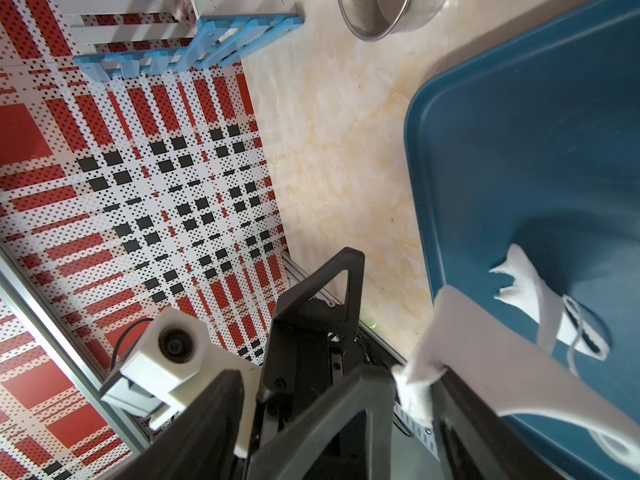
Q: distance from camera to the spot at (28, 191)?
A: roughly 41 centimetres
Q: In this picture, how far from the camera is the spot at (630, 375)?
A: roughly 14 centimetres
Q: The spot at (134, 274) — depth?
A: roughly 51 centimetres
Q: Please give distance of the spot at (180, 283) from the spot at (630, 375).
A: roughly 61 centimetres
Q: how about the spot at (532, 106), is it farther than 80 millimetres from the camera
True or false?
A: true
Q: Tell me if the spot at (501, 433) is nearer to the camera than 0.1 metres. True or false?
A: true
